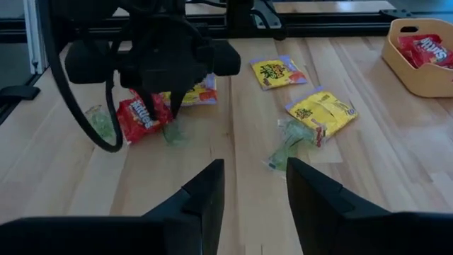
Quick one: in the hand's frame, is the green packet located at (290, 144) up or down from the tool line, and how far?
6.3 cm down
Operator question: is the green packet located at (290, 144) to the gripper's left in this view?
No
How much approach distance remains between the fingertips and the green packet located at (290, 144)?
16.3 cm
